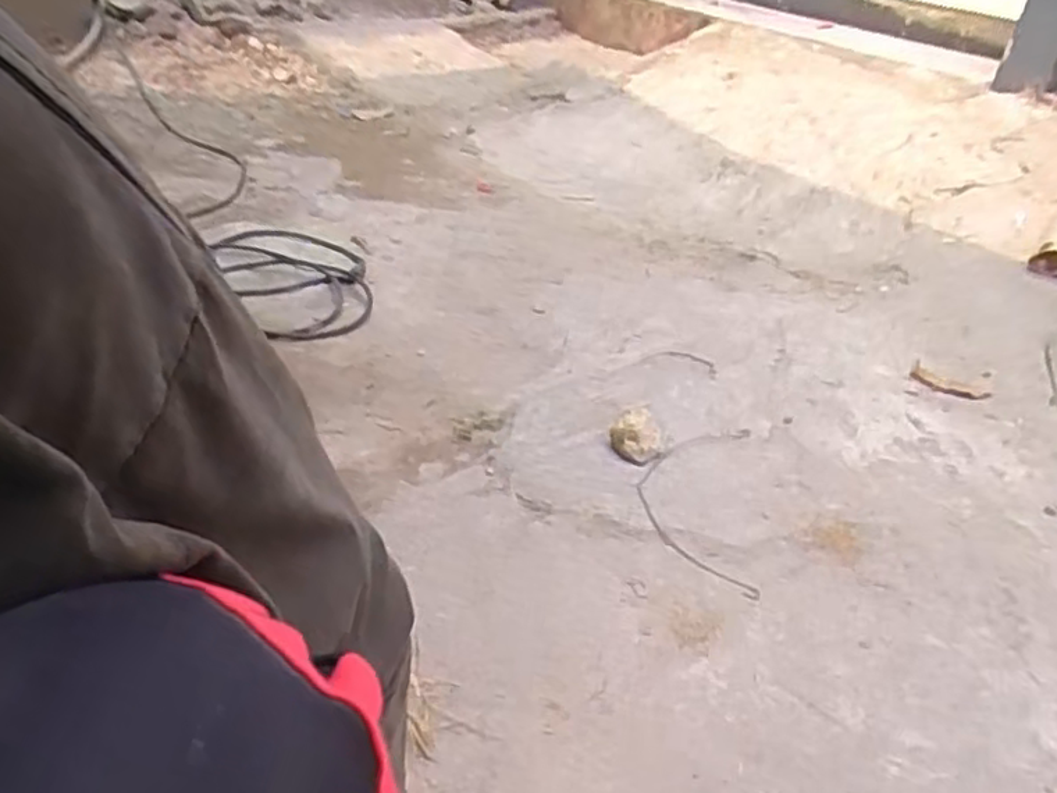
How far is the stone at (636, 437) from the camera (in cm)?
99.8
